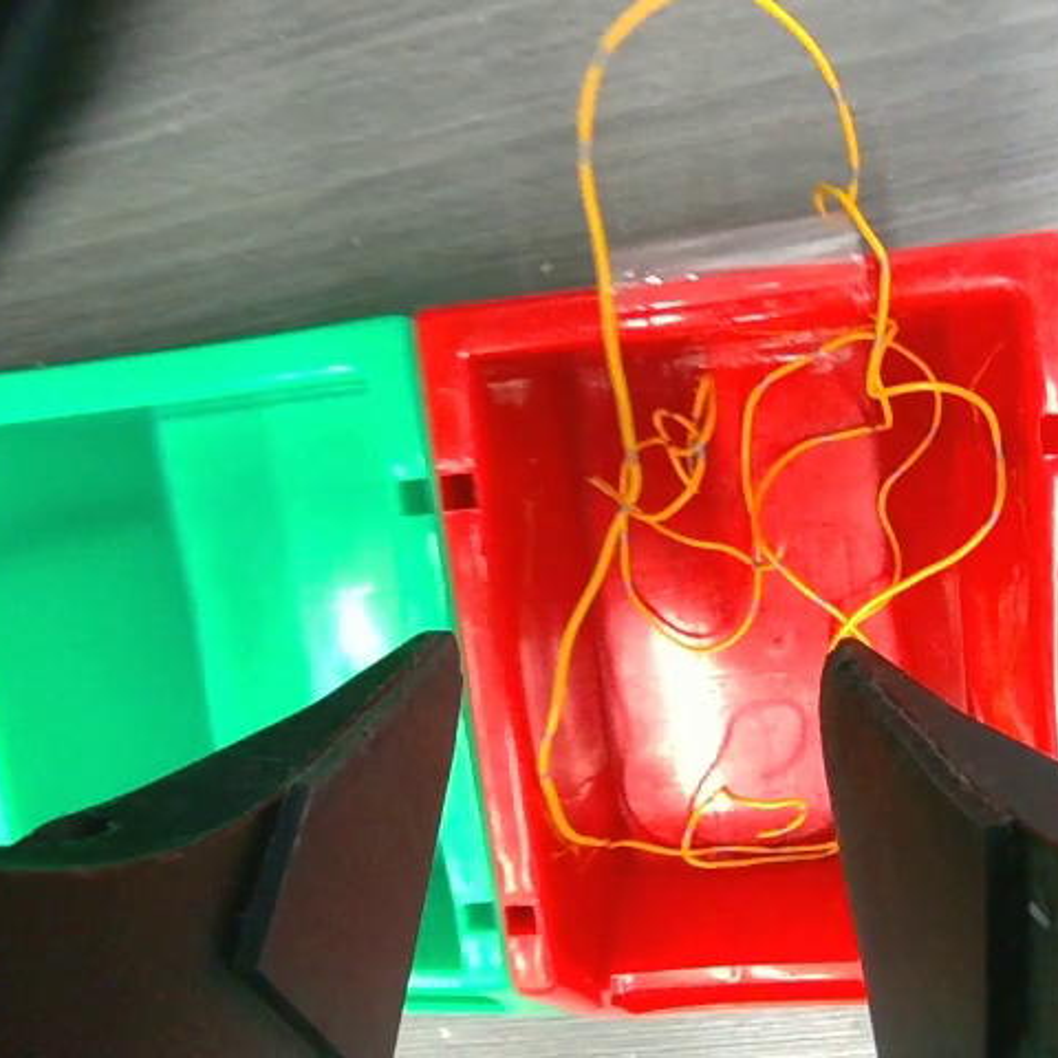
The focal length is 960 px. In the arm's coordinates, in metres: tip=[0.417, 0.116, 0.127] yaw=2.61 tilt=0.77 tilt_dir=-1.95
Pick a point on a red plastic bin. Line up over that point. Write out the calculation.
Red plastic bin: at (640, 931)
Going straight down, the gripper lands at: (698, 563)
Error right in the picture ≈ -0.012 m
Error up in the picture ≈ -0.093 m
Picture right, in the arm's axes = (cos(yaw), sin(yaw)) = (cos(2.61), sin(2.61)) = (-0.862, 0.507)
Picture up, in the arm's axes = (-sin(yaw), cos(yaw)) = (-0.507, -0.862)
Move = error right * picture right + error up * picture up = -0.012 * (-0.862, 0.507) + (-0.093) * (-0.507, -0.862) = (0.057, 0.074) m
Target = tip + move = (0.417, 0.116) + (0.057, 0.074) = (0.474, 0.190) m
Length of the move = sqrt(0.057^2 + 0.074^2) = 0.093 m
Lined up before moving (within 0.02 m)? 0.093 >= 0.02, so no
